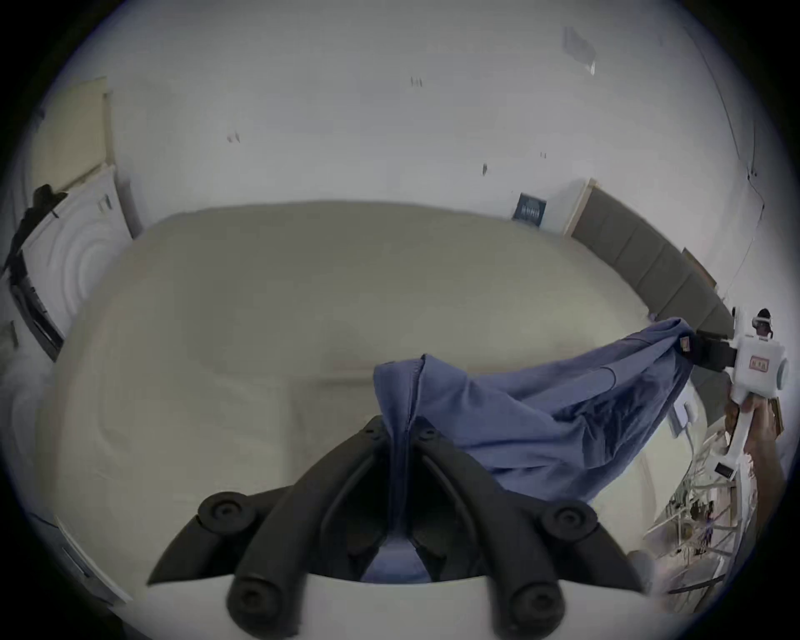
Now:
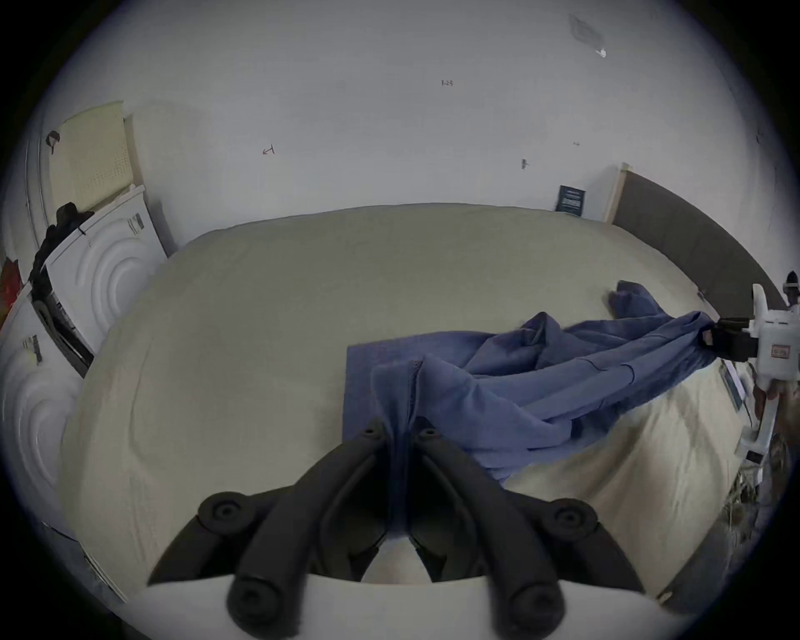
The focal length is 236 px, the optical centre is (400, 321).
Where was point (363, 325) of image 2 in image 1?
[290, 326]
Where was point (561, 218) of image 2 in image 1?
[519, 227]
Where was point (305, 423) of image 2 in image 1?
[235, 407]
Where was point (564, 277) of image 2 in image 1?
[494, 290]
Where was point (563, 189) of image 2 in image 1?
[523, 198]
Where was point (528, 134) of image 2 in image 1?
[494, 142]
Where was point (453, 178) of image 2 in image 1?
[412, 179]
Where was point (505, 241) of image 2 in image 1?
[445, 249]
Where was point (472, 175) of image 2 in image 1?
[431, 177]
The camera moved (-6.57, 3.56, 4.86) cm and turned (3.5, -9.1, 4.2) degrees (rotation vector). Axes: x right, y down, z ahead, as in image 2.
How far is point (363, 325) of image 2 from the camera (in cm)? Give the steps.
In image 1: (290, 326)
Lens distortion: too large to triangulate
Estimated depth ≈ 32.9 cm
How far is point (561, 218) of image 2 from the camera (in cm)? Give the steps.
In image 1: (519, 227)
Lens distortion: too large to triangulate
Estimated depth ≈ 75.9 cm
